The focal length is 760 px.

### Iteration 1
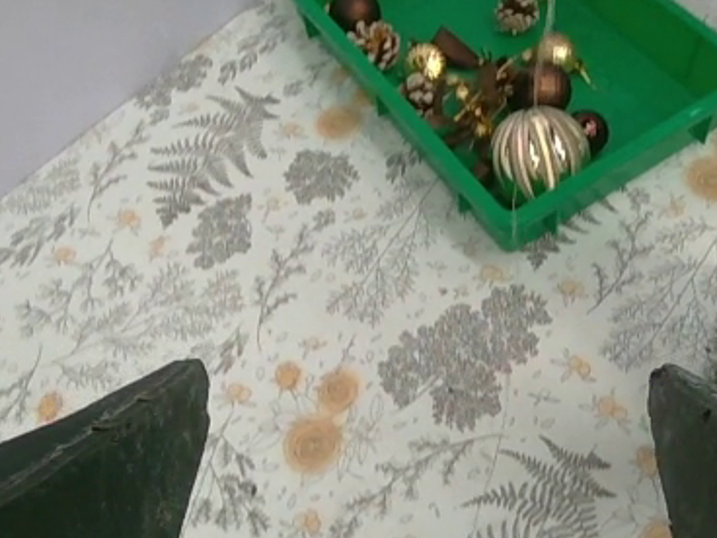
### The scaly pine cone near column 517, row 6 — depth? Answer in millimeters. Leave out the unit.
670


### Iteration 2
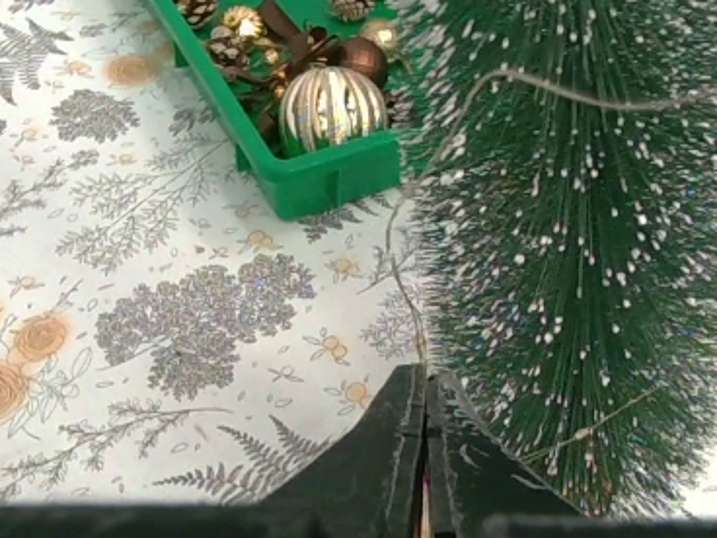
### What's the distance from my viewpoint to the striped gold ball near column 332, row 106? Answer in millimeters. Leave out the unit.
485

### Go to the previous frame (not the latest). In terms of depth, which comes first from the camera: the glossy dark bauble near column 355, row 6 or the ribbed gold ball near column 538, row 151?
ribbed gold ball

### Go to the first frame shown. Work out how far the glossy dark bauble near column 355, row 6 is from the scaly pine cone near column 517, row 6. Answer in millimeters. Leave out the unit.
144

